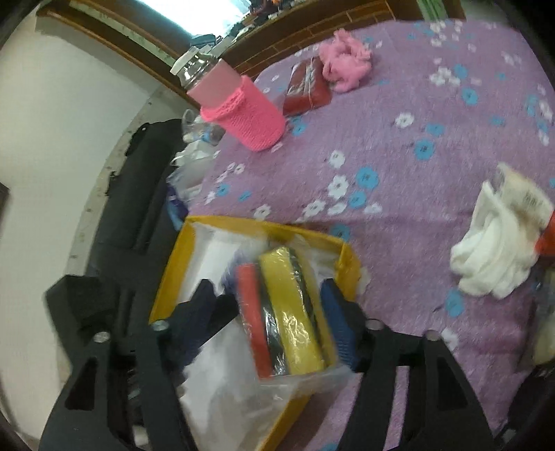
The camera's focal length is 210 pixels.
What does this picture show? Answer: A black gripper is over a yellow-rimmed container, with a red and yellow item in clear wrapping between its fingers, beside a purple flowered surface.
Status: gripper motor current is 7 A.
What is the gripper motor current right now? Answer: The gripper motor current is 7 A.
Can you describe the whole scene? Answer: A surface covered in a purple pattern with white and blue flowers fills much of the view, with a pink object with a clear top, a crumpled pink item and a crumpled white item lying on it. In front, black gripper fingers are around a red and yellow item in clear wrapping, over a white container with a yellow rim. To the left there is a dark object and a pale, curved surface.
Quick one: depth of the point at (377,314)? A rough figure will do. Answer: Close to 13 centimeters.
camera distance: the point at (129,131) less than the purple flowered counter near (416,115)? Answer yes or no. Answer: no
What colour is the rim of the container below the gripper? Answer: The rim of the container is yellow.
